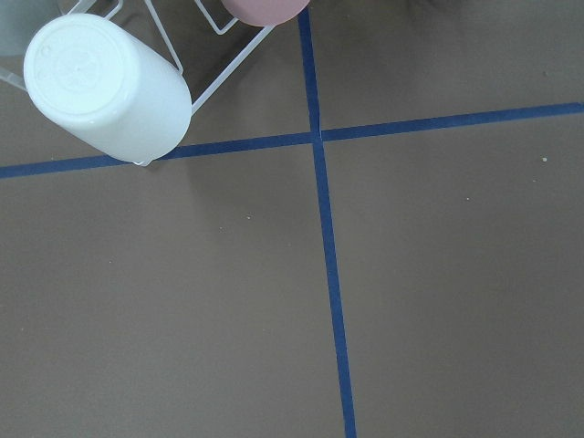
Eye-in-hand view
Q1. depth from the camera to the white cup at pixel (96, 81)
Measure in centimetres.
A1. 20.8 cm.

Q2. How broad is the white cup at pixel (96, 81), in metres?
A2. 0.059 m.

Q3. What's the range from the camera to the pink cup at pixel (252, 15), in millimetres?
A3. 299 mm.

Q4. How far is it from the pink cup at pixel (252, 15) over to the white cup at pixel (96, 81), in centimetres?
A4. 13.7 cm.

